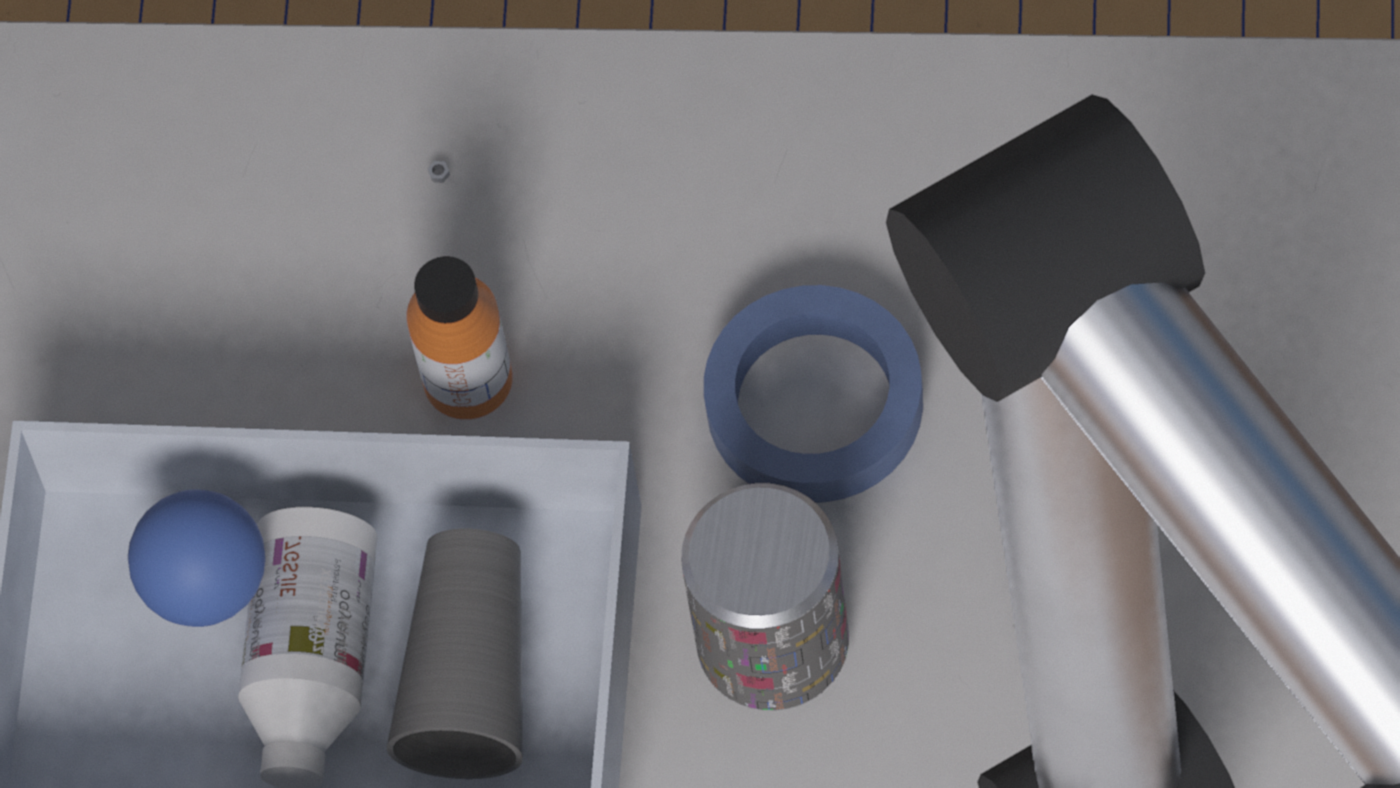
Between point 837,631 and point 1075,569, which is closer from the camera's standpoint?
point 1075,569

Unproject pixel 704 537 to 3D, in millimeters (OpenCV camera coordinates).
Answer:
(2, 67, 2958)

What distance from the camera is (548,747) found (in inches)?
119.47

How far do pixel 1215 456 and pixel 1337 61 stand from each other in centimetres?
83.8

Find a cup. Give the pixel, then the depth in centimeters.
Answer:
(463, 661), 299.0 centimeters

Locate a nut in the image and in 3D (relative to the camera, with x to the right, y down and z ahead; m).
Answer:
(438,166), at (-0.132, -0.115, 3.174)

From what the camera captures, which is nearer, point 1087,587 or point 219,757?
point 1087,587

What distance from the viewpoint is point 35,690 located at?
3.07 meters

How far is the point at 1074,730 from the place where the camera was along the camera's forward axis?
2687mm

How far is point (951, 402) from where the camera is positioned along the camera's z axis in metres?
3.10

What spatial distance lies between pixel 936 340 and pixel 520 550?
9.40 inches

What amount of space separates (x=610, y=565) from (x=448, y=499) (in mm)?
126

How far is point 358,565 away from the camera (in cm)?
303.2

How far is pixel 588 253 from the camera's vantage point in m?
3.15

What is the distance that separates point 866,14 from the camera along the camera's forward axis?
3.95m

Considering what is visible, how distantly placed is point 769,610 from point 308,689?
22.9 cm

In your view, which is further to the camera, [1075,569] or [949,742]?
[949,742]

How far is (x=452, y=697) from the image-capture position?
298.0 centimetres

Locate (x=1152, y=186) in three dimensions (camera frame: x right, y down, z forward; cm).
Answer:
(16.9, -7.8, 235.7)
